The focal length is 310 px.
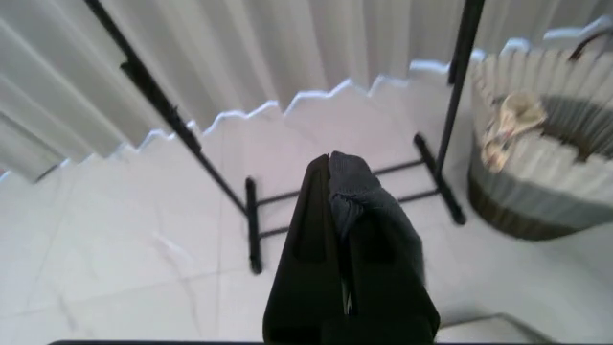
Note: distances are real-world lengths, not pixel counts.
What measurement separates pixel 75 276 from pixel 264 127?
1.004 metres

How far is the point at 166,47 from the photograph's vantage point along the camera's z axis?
1.234 metres

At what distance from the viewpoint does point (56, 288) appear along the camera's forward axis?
122.5 cm

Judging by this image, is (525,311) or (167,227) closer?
(525,311)

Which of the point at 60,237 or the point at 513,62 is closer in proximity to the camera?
the point at 513,62

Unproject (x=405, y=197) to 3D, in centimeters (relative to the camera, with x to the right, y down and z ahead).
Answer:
(36.5, 8.4, 113.4)

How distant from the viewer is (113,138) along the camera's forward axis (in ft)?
5.081

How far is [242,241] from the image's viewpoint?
1171 millimetres

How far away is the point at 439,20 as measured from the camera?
1.298m

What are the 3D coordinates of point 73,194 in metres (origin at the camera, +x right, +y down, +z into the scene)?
(-1.130, 0.093, 1.489)

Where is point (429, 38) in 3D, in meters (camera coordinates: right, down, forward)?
(0.552, -0.608, 1.375)

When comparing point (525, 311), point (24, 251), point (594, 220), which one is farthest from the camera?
point (24, 251)

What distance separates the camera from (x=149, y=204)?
4.464 feet

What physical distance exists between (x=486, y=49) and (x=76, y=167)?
210.2 centimetres

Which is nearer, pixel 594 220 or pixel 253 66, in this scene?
pixel 594 220

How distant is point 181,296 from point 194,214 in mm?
329

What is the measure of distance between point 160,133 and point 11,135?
2.129 ft

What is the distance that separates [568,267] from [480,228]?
0.819 feet

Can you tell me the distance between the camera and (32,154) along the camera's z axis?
60.33 inches

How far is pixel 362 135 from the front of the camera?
1.346 m

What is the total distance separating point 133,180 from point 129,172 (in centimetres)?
6.0

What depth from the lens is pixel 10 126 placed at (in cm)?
139.3

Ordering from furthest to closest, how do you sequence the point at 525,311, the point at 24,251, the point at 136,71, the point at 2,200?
the point at 2,200 → the point at 24,251 → the point at 525,311 → the point at 136,71
